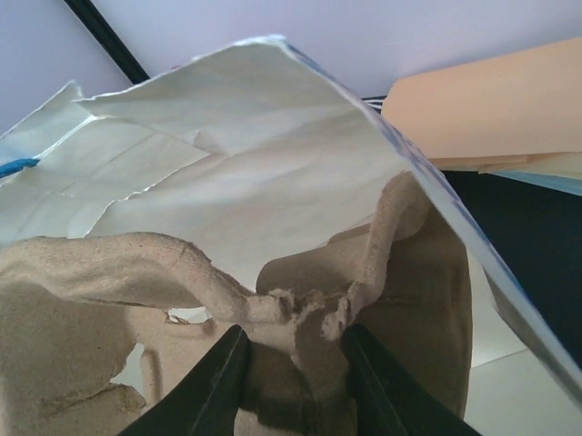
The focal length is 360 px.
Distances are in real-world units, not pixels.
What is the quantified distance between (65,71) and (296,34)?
460 mm

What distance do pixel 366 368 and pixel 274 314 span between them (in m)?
0.021

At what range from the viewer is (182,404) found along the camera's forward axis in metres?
0.058

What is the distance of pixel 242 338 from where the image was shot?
0.277 feet

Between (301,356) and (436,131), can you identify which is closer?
(301,356)

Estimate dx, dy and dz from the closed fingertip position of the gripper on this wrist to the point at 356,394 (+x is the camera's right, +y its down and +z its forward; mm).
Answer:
(13, 8, -13)

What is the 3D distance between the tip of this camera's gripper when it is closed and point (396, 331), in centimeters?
4.0

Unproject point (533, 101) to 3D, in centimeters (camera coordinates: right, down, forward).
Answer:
(29.5, -14.2, 42.2)

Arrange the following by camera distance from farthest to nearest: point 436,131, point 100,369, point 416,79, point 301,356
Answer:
point 416,79 > point 436,131 > point 100,369 > point 301,356

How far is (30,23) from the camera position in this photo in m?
0.637

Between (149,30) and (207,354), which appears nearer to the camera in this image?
(207,354)

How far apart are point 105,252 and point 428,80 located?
587 millimetres

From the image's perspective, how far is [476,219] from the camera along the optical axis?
427 millimetres

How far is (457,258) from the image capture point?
0.119 m

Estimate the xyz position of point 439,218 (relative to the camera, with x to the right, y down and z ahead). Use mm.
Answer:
(50, 0, 117)

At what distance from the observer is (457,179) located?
0.469 meters

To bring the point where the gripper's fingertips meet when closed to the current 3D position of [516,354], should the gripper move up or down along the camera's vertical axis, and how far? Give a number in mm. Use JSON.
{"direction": "down", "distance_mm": 94}

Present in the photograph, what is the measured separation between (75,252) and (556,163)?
1.478 ft

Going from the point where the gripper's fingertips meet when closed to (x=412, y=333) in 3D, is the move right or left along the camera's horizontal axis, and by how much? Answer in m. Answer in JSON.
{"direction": "right", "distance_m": 0.039}

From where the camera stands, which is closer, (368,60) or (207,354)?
(207,354)

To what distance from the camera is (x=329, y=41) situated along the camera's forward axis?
59.7 cm

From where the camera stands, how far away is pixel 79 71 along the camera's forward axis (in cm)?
71.5

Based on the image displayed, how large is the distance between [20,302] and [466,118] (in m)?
0.499

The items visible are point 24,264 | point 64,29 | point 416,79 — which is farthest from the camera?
point 64,29

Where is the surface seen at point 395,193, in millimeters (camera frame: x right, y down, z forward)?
(32, -7, 105)

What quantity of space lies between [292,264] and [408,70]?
0.592m

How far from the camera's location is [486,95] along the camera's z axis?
0.470 metres
